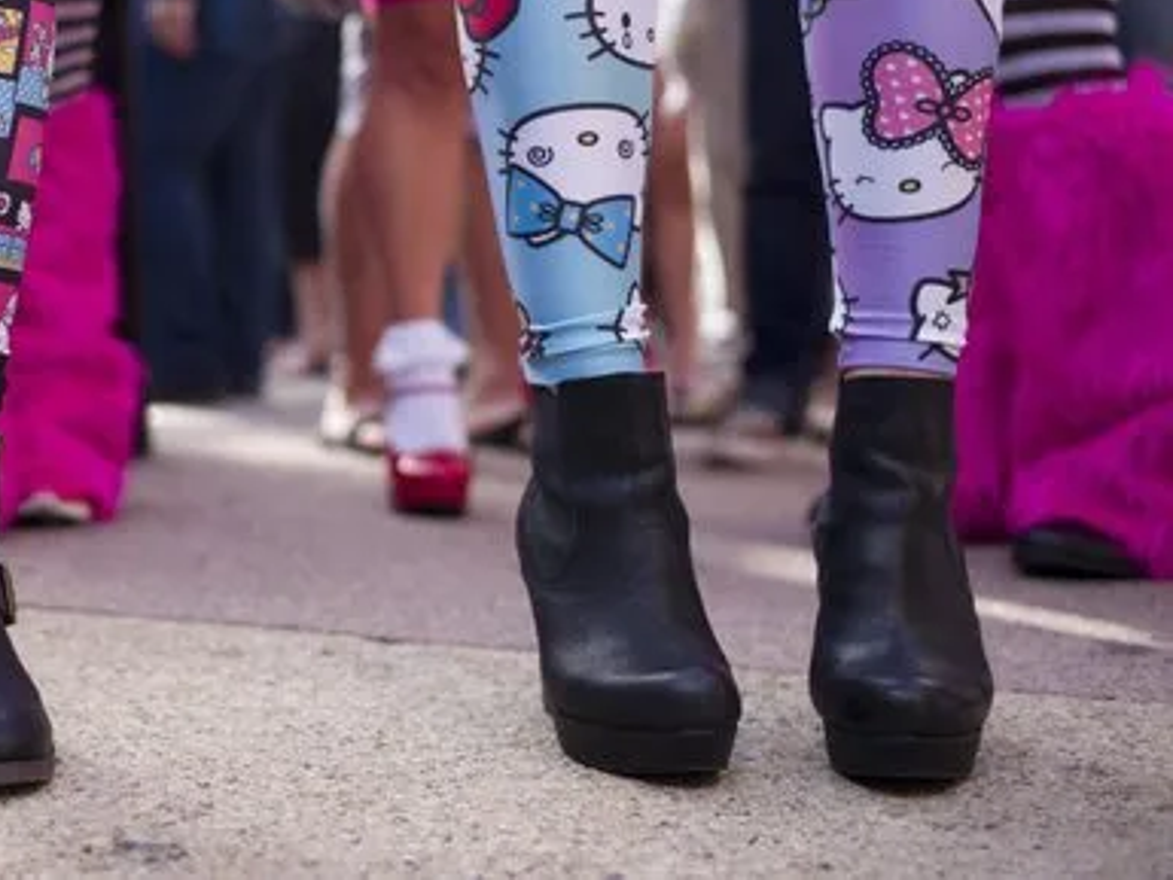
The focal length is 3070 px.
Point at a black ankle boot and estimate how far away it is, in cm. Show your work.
Location: (620, 586)
Edges: (580, 382), (656, 774)
Apparent size = √((656 − 580)² + (774 − 382)²) = 399 px
Real size ≈ 22.3 cm
Distance from the camera = focal length × real size ÷ apparent size = 3070 × 22.3 ÷ 399 = 171.6 cm
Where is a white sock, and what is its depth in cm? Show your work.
Location: (421, 388)
Edges: (412, 324), (431, 449)
Apparent size = √((431 − 412)² + (449 − 324)²) = 126 px
Real size ≈ 10.6 cm
Distance from the camera = focal length × real size ÷ apparent size = 3070 × 10.6 ÷ 126 = 258.3 cm
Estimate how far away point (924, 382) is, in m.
1.719
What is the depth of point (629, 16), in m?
1.749
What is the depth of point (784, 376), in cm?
305.0
